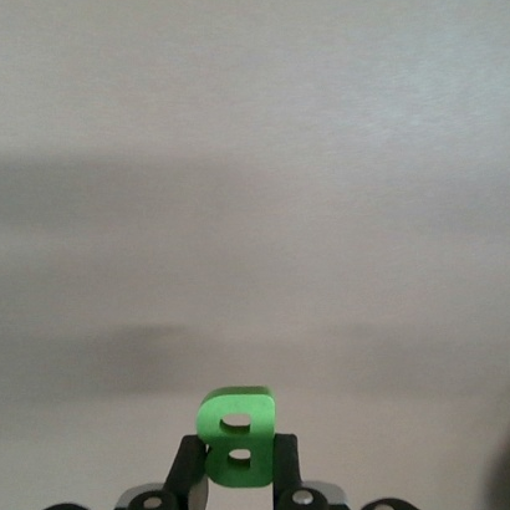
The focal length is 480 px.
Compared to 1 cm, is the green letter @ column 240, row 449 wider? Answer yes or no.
Yes.
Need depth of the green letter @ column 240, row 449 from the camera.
It's about 15.2 cm away.
